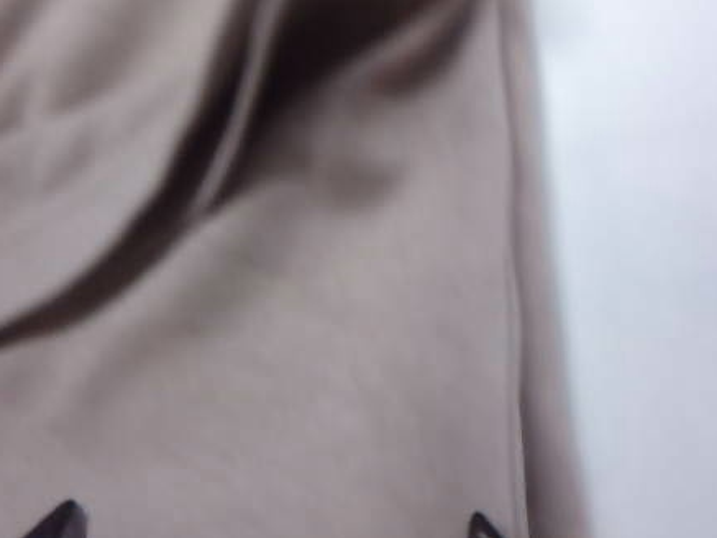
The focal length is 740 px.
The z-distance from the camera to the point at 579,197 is one hundred thirty-one millimetres.
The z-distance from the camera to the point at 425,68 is one hundred forty-five millimetres.
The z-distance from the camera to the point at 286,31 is one hundred fifty-one millimetres.
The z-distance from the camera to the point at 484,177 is one hundred forty-one millimetres.
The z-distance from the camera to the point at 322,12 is one hundred forty-nine millimetres.
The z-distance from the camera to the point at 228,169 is one hundred sixty-four millimetres.
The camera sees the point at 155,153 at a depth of one hundred seventy millimetres.
